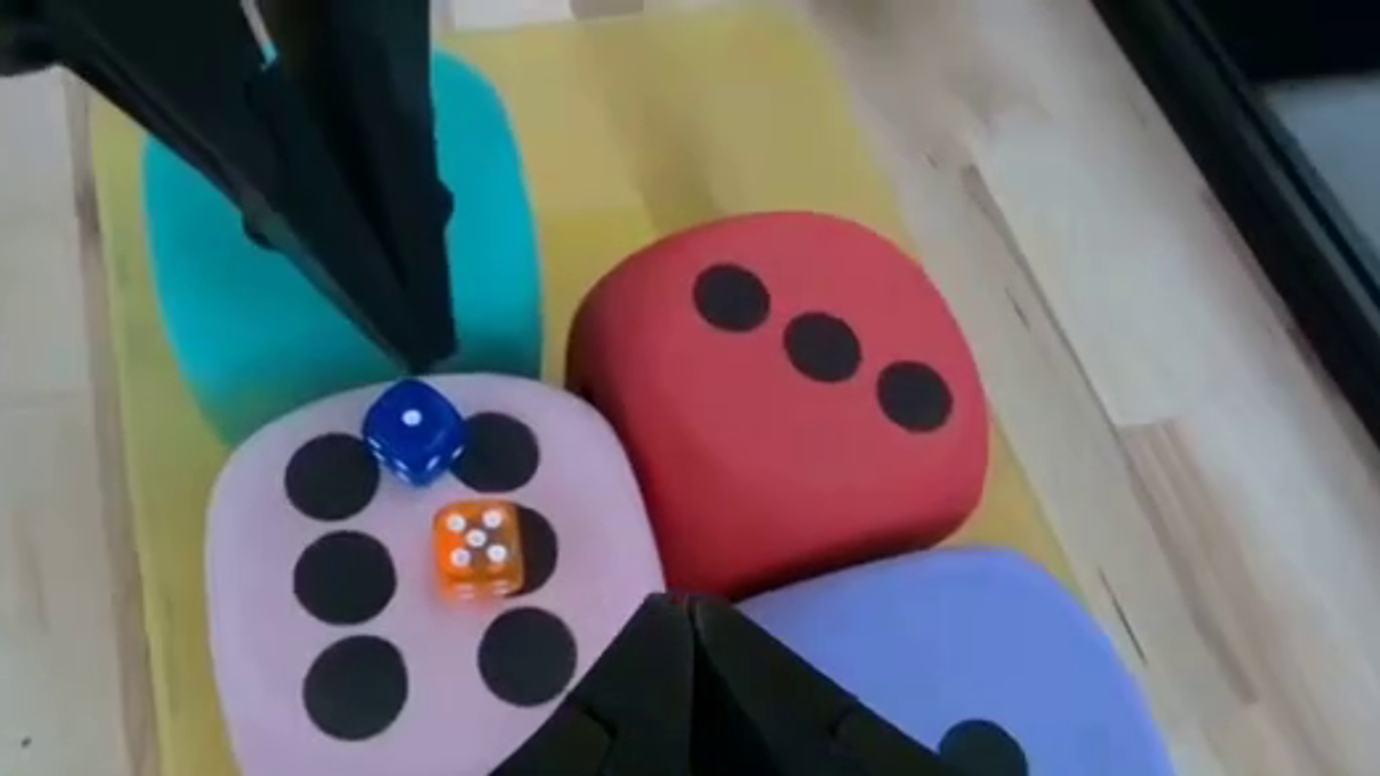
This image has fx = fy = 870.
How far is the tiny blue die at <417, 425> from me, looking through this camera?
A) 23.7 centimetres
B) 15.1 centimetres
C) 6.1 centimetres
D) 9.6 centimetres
B

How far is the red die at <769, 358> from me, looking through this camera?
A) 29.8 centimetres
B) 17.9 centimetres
B

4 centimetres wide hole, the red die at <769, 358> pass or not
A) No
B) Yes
A

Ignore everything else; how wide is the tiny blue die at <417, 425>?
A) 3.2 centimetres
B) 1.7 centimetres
B

